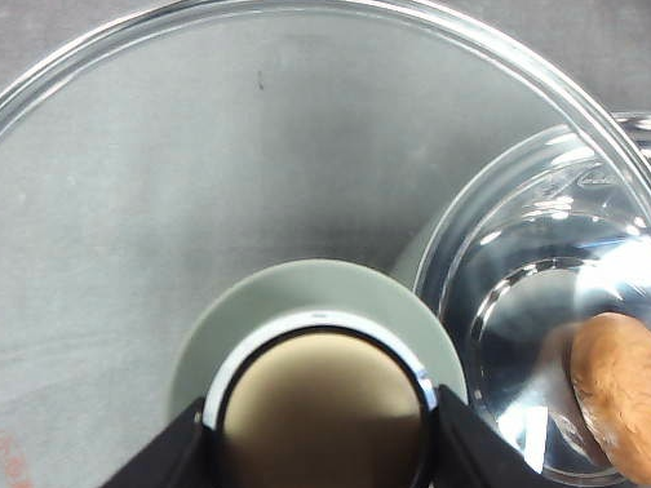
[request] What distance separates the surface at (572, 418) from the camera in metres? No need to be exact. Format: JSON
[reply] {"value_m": 0.36}
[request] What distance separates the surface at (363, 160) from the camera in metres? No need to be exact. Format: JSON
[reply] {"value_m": 0.44}
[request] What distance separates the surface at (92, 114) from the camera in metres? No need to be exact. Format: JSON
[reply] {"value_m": 0.45}
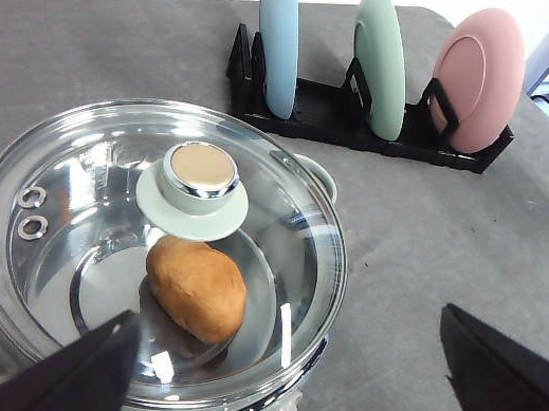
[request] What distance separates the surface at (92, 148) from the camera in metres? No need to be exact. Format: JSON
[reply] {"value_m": 0.37}
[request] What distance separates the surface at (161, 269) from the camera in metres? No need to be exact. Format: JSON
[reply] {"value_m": 0.36}
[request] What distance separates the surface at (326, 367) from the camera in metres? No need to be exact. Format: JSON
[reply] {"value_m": 0.45}
